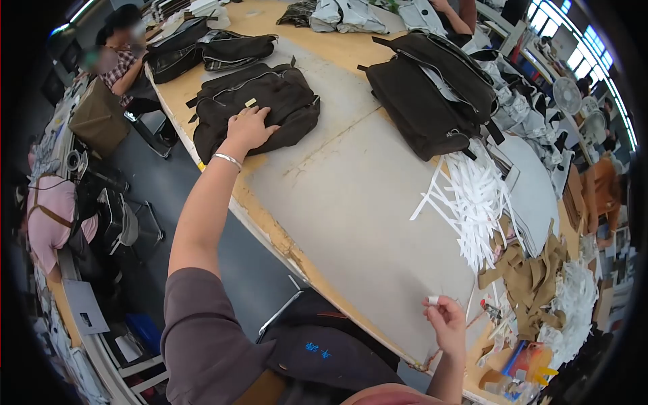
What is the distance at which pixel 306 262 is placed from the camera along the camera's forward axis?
37.5 cm

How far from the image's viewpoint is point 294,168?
438mm

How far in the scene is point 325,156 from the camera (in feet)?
1.49

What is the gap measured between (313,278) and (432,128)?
1.233 feet

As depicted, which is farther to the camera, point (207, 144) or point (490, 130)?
point (207, 144)

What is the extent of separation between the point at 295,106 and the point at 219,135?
7.08 inches

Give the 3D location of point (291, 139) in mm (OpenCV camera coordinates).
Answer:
(-76, -130, 437)

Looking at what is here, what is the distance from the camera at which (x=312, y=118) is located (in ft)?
1.39

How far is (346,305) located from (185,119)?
638 mm

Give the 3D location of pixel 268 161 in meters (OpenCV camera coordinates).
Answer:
(-0.126, -0.082, 0.443)

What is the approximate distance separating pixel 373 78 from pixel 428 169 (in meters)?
0.25

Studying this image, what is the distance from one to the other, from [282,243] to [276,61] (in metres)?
0.56

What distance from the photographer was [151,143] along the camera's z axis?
1145mm

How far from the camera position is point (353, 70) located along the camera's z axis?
1.799 feet

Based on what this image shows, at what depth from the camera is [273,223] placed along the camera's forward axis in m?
0.40

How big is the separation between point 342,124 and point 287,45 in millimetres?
438

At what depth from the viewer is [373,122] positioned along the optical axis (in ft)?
1.61

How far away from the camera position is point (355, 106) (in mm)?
500

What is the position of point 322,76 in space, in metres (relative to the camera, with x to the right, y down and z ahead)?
(-0.011, -0.355, 0.531)
